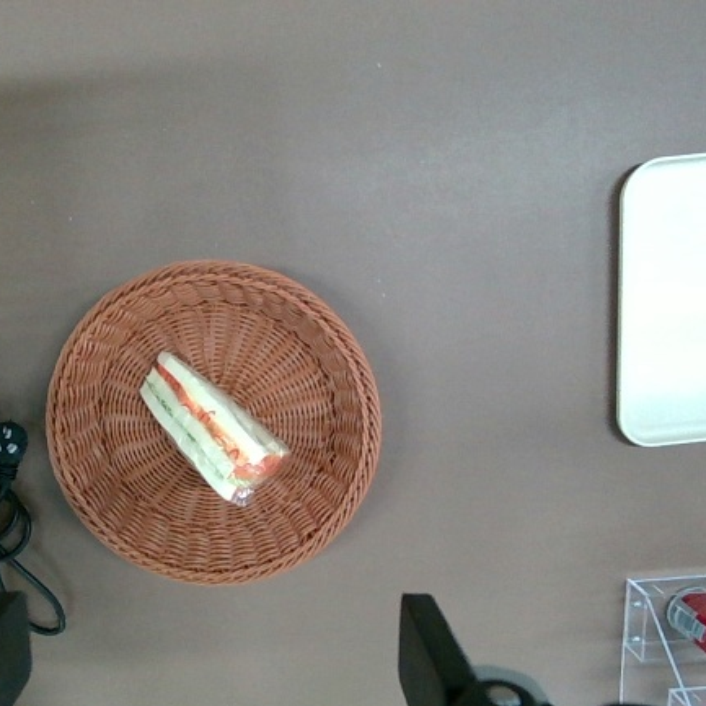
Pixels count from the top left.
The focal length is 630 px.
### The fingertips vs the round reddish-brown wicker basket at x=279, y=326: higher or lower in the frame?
Lower

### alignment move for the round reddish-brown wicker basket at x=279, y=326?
Right: 2.6 centimetres; up: 4.9 centimetres

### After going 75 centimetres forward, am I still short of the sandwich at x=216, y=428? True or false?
False

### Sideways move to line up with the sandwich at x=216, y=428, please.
Left: 2.6 centimetres

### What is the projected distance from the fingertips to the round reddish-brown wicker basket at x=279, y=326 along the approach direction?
42.2 centimetres

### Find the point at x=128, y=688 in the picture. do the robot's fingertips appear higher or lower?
Higher

